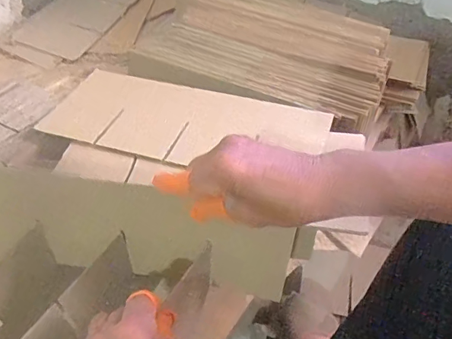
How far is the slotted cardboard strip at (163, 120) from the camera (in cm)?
50.6
